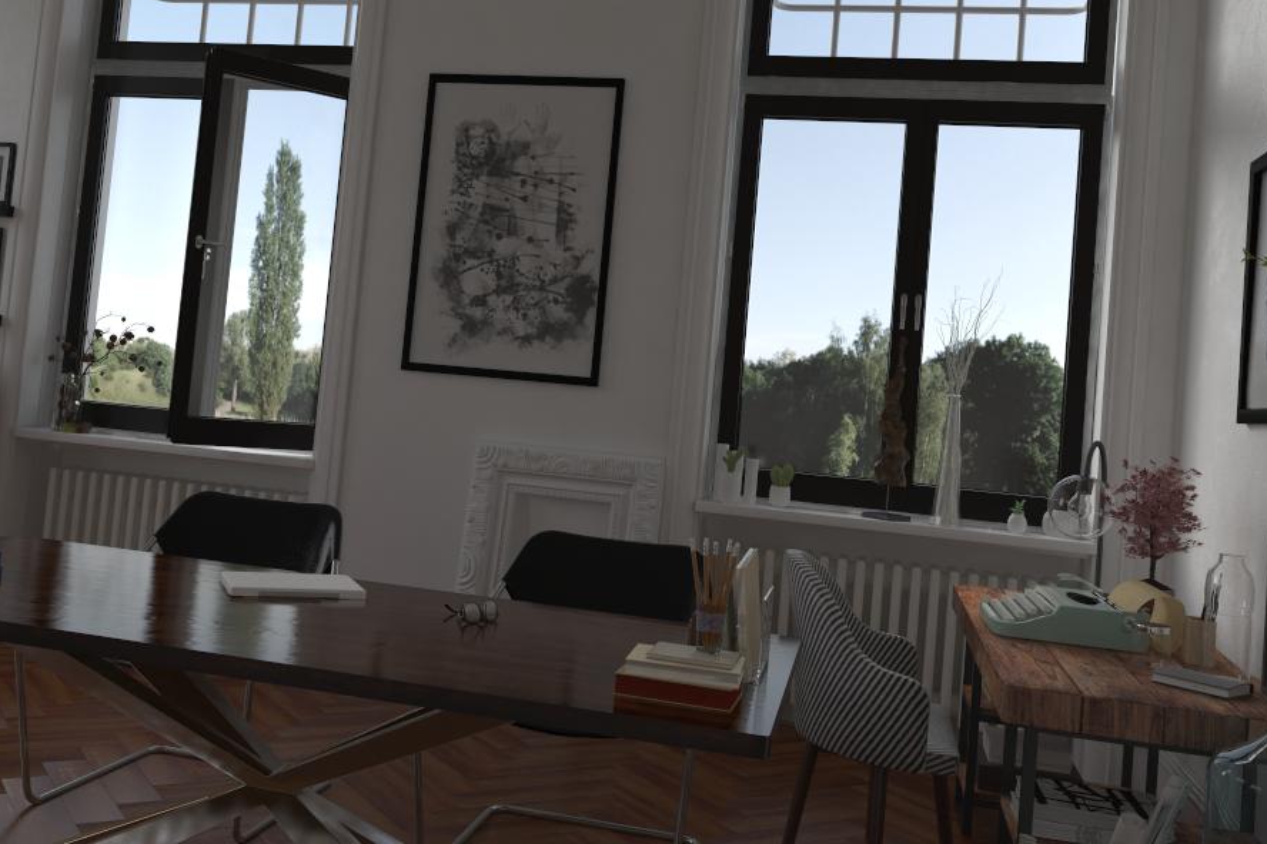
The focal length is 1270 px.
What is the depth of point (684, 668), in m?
2.35
